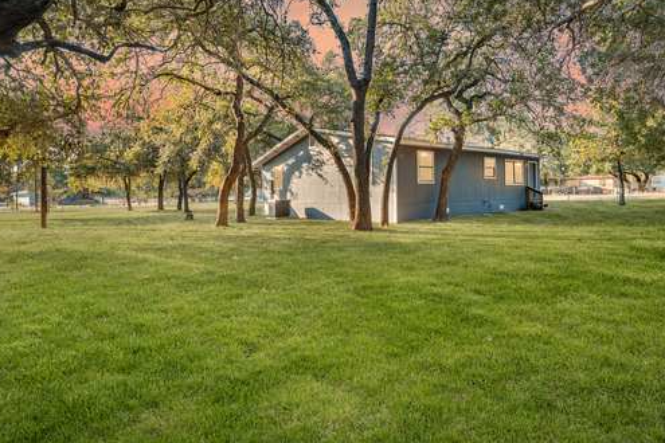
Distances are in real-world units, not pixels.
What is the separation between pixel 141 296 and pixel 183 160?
85.8 feet

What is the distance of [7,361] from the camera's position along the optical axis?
3.32m

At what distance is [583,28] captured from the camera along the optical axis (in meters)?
6.65

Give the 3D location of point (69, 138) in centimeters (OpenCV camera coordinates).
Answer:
(-717, -227, 1017)

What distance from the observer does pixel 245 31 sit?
328 inches

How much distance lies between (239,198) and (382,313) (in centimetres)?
1537

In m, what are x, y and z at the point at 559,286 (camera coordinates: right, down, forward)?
(3.20, 0.91, 5.05)

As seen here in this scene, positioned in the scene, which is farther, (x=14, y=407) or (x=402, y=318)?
(x=402, y=318)

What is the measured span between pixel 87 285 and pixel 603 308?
728cm

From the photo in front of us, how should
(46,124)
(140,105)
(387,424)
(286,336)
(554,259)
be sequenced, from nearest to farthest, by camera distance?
(387,424)
(286,336)
(554,259)
(46,124)
(140,105)

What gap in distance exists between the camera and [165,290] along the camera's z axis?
554 centimetres

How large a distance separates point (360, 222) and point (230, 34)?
6987 mm

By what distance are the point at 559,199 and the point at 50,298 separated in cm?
4029

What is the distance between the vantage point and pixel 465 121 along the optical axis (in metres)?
11.8

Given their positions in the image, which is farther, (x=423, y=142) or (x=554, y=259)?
(x=423, y=142)

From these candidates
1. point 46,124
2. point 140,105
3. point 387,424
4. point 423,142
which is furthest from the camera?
point 423,142

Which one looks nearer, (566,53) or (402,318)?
(402,318)

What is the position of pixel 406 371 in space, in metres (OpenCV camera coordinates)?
(0.59, 1.19, 2.91)

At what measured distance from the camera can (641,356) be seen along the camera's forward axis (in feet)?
9.81

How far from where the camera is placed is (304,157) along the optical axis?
65.6ft

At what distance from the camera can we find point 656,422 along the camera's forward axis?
2198mm

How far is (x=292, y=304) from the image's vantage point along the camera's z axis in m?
4.76

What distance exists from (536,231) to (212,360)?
10.6 meters
